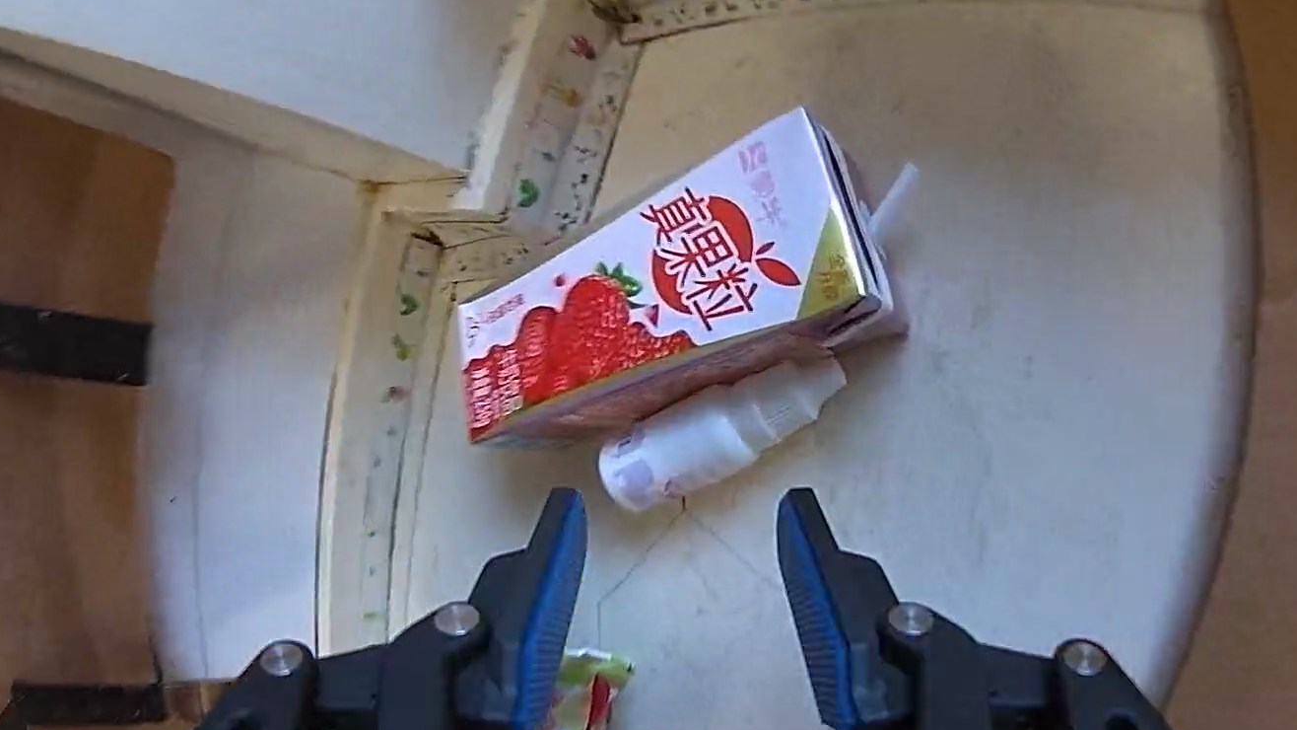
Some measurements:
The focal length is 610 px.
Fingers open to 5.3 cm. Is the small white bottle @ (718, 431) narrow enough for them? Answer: Yes
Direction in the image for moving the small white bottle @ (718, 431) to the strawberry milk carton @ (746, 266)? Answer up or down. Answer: up
